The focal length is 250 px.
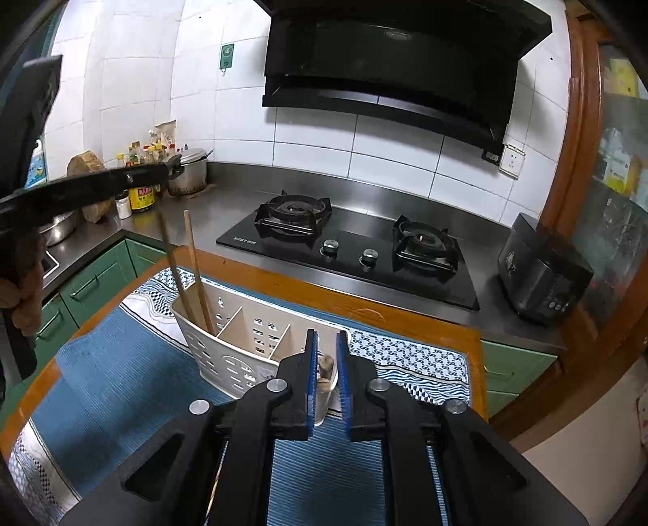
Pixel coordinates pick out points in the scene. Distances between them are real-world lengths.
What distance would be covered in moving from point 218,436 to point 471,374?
0.451 meters

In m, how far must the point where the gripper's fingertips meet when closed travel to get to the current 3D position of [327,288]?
0.411

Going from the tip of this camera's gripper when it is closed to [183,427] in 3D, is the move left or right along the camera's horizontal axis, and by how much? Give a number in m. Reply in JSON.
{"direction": "left", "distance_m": 0.043}

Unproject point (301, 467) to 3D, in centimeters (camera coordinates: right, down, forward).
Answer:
(-2.6, 23.3, 23.7)

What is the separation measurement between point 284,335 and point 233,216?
26.37 inches

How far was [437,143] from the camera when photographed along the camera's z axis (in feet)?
2.463

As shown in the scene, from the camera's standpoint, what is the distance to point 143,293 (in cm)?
42.6

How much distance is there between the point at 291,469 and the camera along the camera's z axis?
9.15 inches

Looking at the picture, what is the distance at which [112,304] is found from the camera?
39.8 centimetres

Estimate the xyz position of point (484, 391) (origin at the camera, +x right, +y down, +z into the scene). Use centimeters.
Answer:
(29.4, 21.0, 34.7)

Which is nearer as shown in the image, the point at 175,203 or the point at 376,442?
the point at 376,442

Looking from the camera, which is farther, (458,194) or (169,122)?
(169,122)

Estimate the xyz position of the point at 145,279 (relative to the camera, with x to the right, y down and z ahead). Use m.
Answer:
(-0.414, 0.010, 0.475)

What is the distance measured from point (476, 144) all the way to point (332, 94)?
53.2 centimetres

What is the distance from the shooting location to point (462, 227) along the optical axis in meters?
0.870

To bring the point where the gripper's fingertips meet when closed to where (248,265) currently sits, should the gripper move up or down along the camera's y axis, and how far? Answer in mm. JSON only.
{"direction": "up", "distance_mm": 60}

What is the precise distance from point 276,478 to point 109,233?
94.0cm

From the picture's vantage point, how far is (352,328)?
43.3 centimetres

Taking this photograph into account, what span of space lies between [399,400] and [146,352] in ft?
1.377

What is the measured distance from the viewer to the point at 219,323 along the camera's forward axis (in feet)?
0.989

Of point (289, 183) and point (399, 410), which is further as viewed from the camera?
point (289, 183)

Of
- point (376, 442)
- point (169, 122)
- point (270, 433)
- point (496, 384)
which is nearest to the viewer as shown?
point (270, 433)

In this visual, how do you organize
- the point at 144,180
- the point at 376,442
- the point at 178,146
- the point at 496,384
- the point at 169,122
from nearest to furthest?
the point at 144,180 → the point at 376,442 → the point at 496,384 → the point at 169,122 → the point at 178,146

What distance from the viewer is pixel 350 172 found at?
0.918m

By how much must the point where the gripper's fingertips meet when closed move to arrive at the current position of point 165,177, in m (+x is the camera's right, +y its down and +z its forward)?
(-0.127, -0.115, 0.029)

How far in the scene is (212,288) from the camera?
278 mm

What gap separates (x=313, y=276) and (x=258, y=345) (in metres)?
0.304
